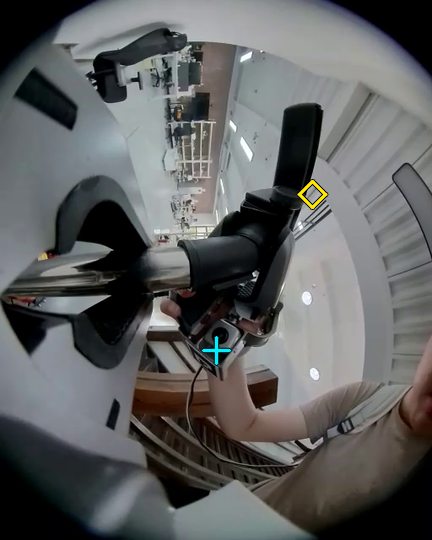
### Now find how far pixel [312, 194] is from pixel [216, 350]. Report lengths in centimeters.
Around 231.2 centimetres.

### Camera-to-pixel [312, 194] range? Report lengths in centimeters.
Around 144.6 centimetres.

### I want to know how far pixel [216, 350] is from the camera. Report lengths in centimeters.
Around 11.4 centimetres.

